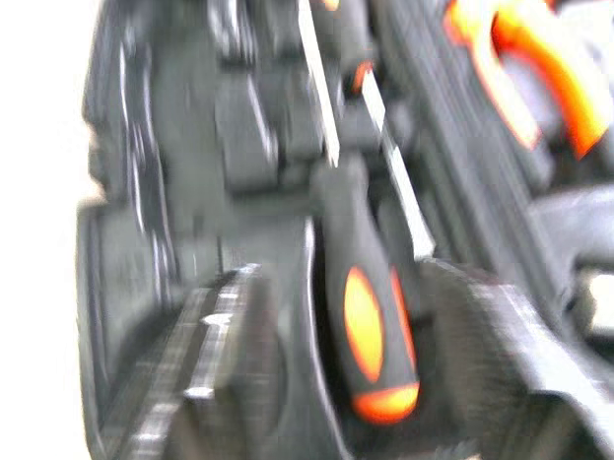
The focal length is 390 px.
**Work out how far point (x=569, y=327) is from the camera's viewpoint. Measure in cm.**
12 centimetres or so.

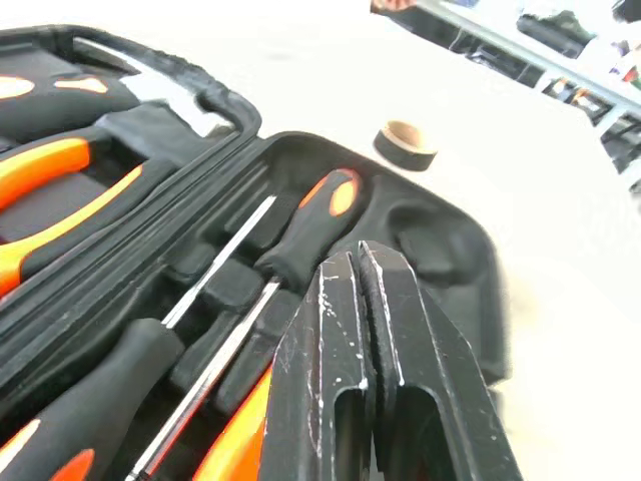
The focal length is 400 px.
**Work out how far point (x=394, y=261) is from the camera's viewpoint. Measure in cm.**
8 centimetres or so.

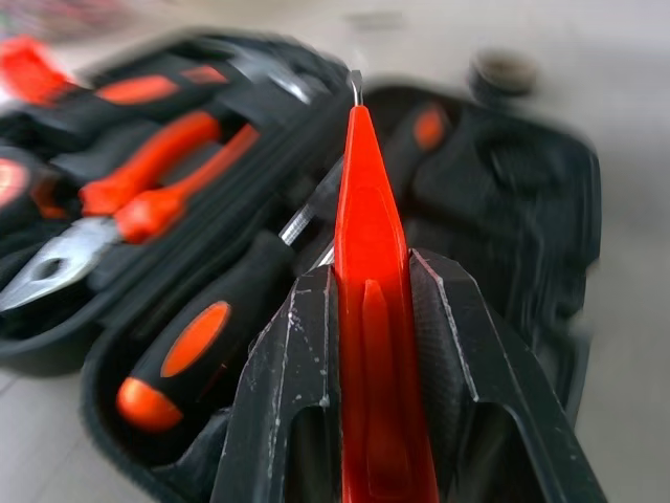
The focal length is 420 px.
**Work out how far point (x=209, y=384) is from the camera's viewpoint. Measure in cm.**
13 centimetres or so.

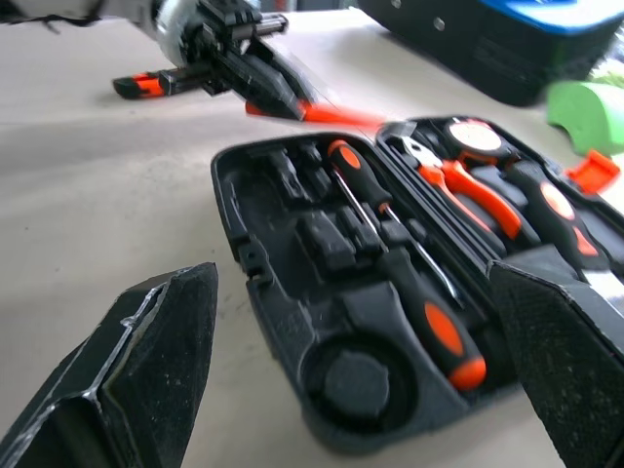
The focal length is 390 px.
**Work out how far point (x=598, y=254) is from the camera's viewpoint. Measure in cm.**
25 centimetres or so.

